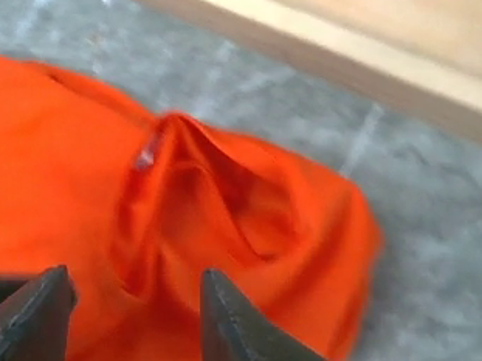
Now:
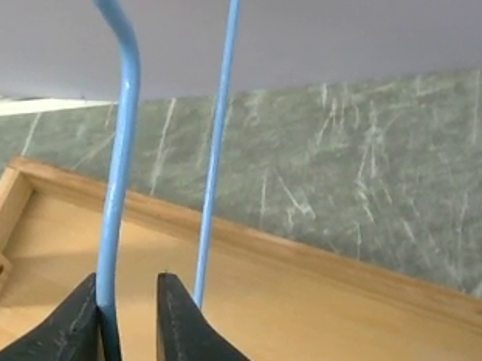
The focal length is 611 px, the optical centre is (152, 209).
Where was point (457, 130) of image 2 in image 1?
out of view
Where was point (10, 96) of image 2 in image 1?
out of view
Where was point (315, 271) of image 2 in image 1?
out of view
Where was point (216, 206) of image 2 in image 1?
out of view
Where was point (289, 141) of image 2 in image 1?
out of view
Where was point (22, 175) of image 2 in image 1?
out of view
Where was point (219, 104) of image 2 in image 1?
out of view
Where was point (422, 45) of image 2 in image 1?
out of view
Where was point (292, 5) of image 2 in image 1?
out of view
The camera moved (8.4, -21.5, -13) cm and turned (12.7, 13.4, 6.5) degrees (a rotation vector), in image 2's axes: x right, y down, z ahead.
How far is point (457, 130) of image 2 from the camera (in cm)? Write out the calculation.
Same point in image 1: out of view, so can't triangulate
Depth by eye ≈ 61.5 cm
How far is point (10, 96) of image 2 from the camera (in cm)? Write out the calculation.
Same point in image 1: out of view, so can't triangulate
Depth by eye ≈ 69.7 cm
